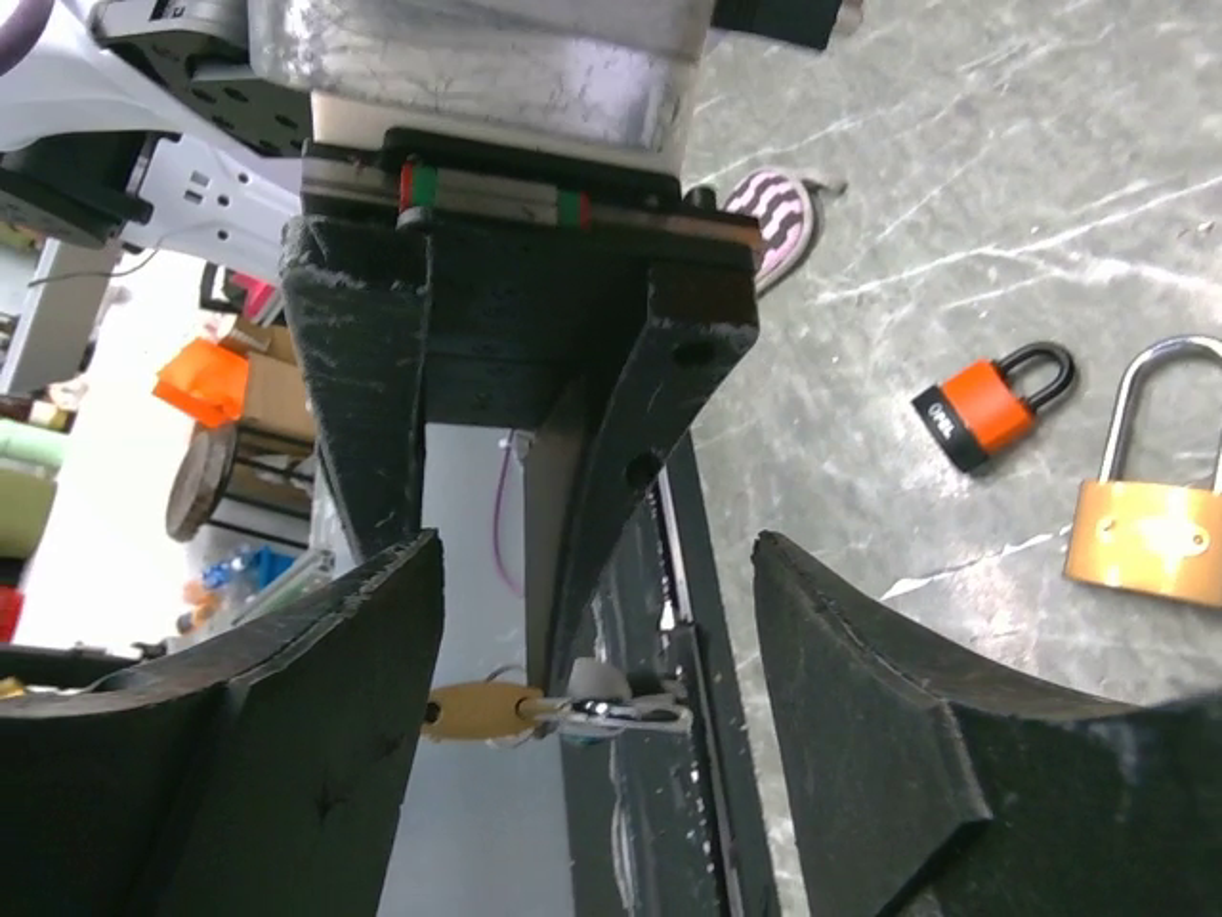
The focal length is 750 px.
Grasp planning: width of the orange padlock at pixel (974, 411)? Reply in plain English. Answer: 4.2 cm wide.
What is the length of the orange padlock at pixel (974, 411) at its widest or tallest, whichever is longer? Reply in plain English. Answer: Around 7.3 cm long.
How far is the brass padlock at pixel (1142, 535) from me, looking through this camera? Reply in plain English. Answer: It's roughly 30.6 cm from the lens.
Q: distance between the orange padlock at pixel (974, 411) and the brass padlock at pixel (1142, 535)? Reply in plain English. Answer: They're about 9.2 cm apart.
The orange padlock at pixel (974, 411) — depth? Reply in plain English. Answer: 36.7 cm, roughly.
